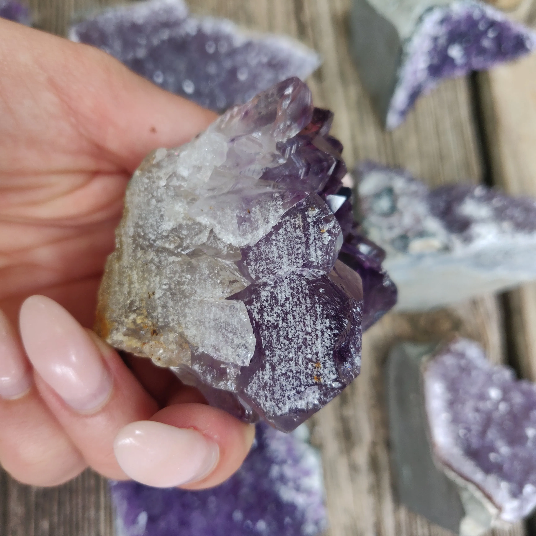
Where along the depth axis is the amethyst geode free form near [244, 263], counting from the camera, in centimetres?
15.3 centimetres

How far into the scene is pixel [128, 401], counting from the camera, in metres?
0.163 metres

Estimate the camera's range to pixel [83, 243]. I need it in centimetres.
19.2 centimetres

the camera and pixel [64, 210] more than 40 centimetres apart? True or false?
false

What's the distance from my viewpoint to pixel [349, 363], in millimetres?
147 millimetres

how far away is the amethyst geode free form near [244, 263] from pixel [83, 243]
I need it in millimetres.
59 millimetres

